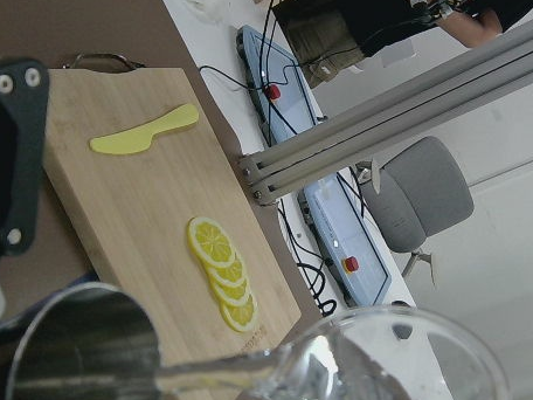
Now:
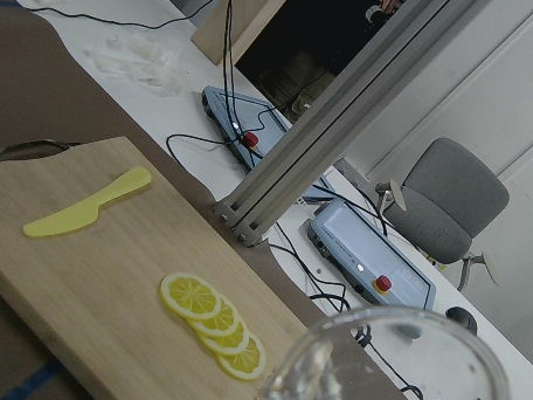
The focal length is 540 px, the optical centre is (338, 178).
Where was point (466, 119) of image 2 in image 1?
[460, 126]
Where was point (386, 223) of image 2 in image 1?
[364, 205]
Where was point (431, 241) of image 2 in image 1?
[389, 227]
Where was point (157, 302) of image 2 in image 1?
[183, 241]
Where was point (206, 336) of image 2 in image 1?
[217, 283]
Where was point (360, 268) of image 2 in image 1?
[335, 244]
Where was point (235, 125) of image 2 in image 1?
[263, 74]
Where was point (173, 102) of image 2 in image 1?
[211, 31]
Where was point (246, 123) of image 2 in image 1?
[272, 74]
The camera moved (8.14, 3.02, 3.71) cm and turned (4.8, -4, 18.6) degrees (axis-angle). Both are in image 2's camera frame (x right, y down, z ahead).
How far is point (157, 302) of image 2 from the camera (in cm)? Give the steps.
Same point in image 1: (183, 241)
Lens distortion: small
Without the rotation = (183, 241) rotated by (-4.8, 4, -18.6) degrees = (255, 326)
Parallax in x = 255 - 157 = 98 px
Pixels from centre = 255 - 338 = -83 px
Depth = (focal length * move right - pixels from centre * move ahead) / parallax = (540 * 8.14 - (-83) * 3.71) / 98 = (4395.6 - (-307.93)) / 98 = 4703.53 / 98 = 48.0 cm
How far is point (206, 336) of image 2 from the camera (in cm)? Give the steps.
Same point in image 1: (217, 283)
Lens distortion: small
Without the rotation = (217, 283) rotated by (-4.8, 4, -18.6) degrees = (301, 356)
Parallax in x = 301 - 206 = 95 px
Pixels from centre = 301 - 338 = -37 px
Depth = (focal length * move right - pixels from centre * move ahead) / parallax = (540 * 8.14 - (-37) * 3.71) / 95 = (4395.6 - (-137.27)) / 95 = 4532.87 / 95 = 47.7 cm
